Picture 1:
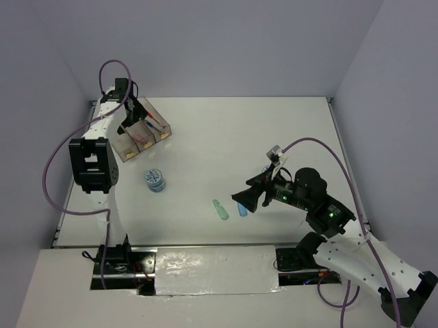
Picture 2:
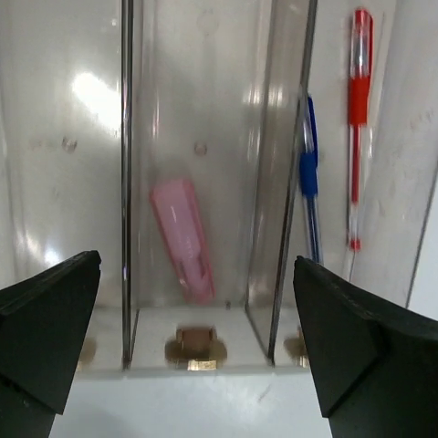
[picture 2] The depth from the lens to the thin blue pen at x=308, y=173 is 9 inches.
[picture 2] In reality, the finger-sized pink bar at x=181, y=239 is 1 inch wide.
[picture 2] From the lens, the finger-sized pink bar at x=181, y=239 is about 9 inches away.
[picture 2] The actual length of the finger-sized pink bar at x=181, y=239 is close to 3 inches.
